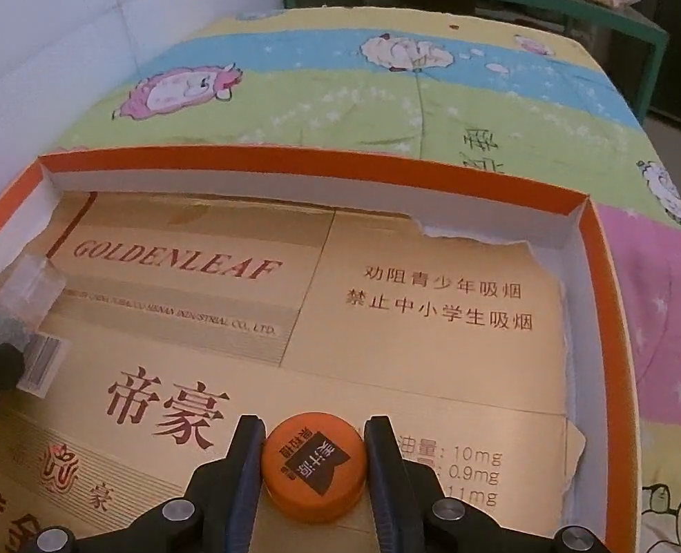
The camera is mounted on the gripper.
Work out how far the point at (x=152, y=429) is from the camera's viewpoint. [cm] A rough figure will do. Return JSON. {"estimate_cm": 13}
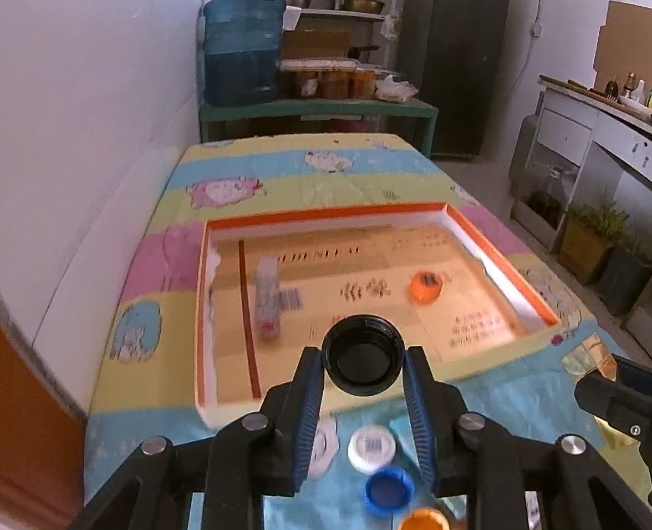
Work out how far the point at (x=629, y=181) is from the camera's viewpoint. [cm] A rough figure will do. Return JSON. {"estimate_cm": 106}
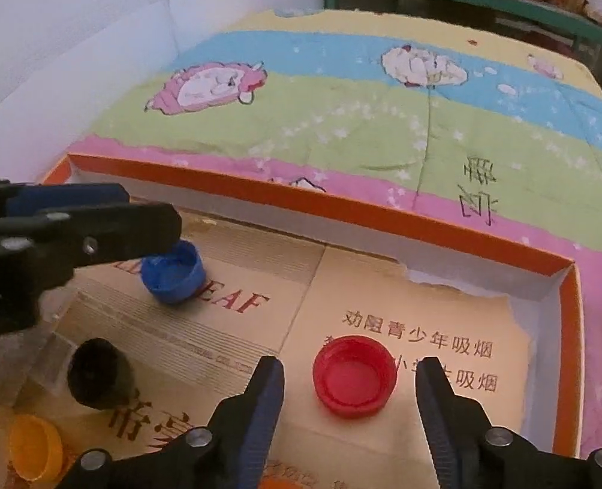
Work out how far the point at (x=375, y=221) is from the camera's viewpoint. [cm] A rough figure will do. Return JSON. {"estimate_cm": 16}
